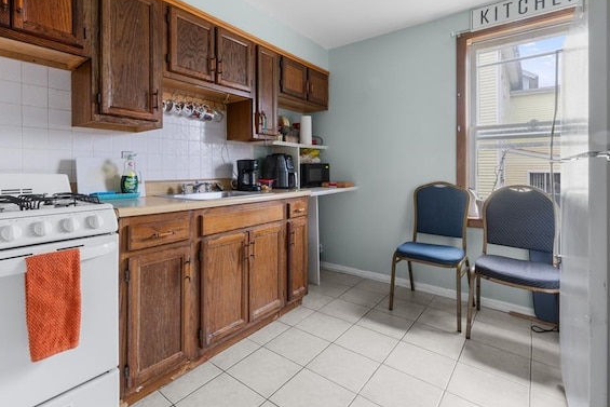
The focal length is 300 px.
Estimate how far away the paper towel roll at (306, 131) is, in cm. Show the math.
Edges: (306, 115), (305, 144)
Actual size ≈ 31.6 cm
Size in pixels = √((306 - 305)² + (144 - 115)²) = 29 px
Depth = focal length × actual size / size in pixels = 300 × 31.6 / 29 = 326.9 cm
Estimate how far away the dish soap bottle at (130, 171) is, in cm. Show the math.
Edges: (129, 153), (129, 193)
Actual size ≈ 25.9 cm
Size in pixels = 193 - 153 = 40 px
Depth = focal length × actual size / size in pixels = 300 × 25.9 / 40 = 194.2 cm
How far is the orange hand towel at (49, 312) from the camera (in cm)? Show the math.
Edges: (52, 251), (55, 355)
Actual size ≈ 36.4 cm
Size in pixels = √((55 - 52)² + (355 - 251)²) = 104 px
Depth = focal length × actual size / size in pixels = 300 × 36.4 / 104 = 105.0 cm
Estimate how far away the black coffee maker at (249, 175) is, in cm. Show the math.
Edges: (247, 159), (247, 191)
Actual size ≈ 27.5 cm
Size in pixels = 191 - 159 = 32 px
Depth = focal length × actual size / size in pixels = 300 × 27.5 / 32 = 257.8 cm
